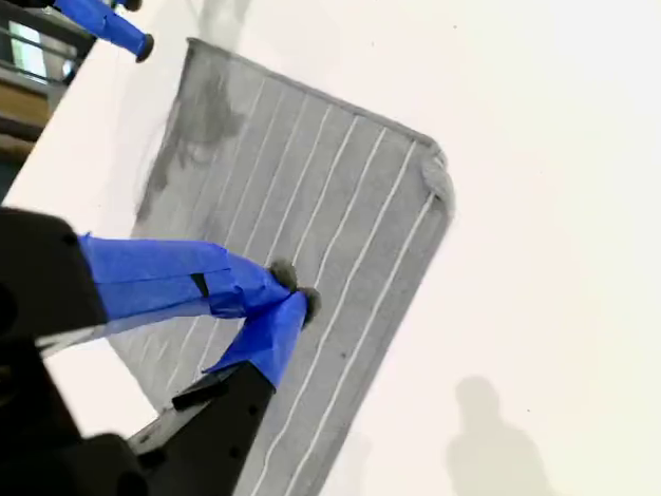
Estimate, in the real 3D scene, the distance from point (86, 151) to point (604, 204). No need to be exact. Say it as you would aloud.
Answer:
Twenty inches
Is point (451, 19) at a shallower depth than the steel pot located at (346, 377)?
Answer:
Not found
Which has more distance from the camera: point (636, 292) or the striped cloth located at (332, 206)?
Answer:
The striped cloth located at (332, 206)
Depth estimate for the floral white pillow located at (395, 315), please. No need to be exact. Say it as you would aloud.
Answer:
No floral white pillow in view
